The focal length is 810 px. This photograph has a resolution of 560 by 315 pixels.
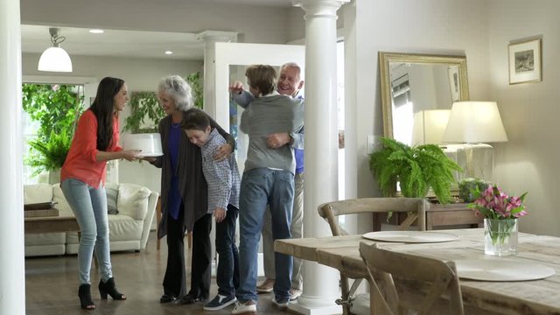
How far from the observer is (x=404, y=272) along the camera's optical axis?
6.59 feet

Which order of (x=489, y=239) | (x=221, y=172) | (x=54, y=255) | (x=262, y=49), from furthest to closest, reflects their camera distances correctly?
1. (x=54, y=255)
2. (x=262, y=49)
3. (x=221, y=172)
4. (x=489, y=239)

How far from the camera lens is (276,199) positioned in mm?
4941

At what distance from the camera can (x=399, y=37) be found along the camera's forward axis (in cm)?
555

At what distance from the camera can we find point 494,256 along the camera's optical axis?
8.39ft

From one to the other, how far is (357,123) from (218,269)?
133 centimetres

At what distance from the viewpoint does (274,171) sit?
16.2 feet

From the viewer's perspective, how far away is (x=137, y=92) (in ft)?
37.5

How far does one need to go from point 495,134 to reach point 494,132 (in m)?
0.01

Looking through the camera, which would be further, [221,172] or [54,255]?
[54,255]

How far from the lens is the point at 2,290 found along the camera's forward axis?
2820mm

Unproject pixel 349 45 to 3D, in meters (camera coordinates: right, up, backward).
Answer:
(0.47, 0.75, -5.47)

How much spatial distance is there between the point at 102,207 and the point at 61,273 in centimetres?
228

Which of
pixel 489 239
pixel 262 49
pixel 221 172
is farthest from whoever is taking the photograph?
pixel 262 49

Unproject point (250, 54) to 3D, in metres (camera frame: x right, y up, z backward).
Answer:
(-0.23, 0.79, -6.25)

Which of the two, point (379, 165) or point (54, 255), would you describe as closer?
point (379, 165)

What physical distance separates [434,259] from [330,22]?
10.7ft

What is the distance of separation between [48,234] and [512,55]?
5.11m

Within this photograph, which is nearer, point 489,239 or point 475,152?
point 489,239

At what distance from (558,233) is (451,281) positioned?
3.65 meters

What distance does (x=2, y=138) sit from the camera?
2.82 meters

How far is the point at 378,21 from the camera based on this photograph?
5.51 m

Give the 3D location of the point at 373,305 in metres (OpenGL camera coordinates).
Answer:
(0.30, -0.48, -2.61)
